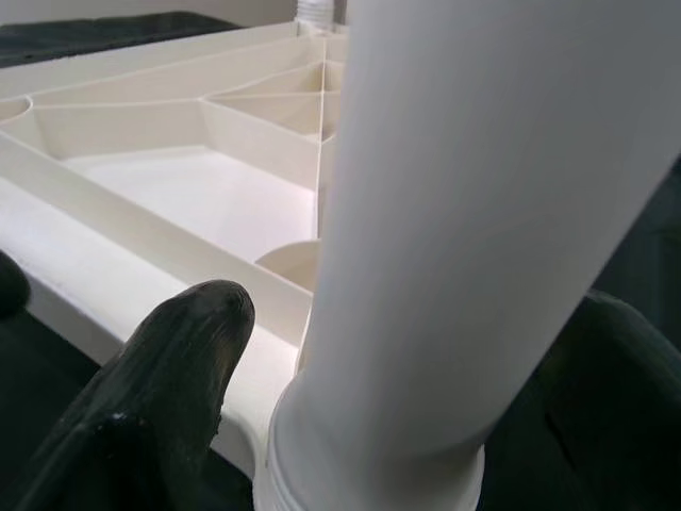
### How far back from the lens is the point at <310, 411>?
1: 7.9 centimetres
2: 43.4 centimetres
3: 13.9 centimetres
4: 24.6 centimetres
1

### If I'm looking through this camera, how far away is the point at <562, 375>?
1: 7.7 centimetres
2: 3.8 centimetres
1

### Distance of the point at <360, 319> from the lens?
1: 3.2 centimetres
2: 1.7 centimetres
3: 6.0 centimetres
3

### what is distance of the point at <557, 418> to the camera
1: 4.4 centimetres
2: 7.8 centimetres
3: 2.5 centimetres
2

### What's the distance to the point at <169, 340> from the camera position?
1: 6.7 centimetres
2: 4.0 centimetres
1

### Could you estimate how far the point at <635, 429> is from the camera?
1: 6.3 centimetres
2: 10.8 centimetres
1

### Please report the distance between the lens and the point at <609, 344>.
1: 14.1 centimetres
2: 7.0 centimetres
2

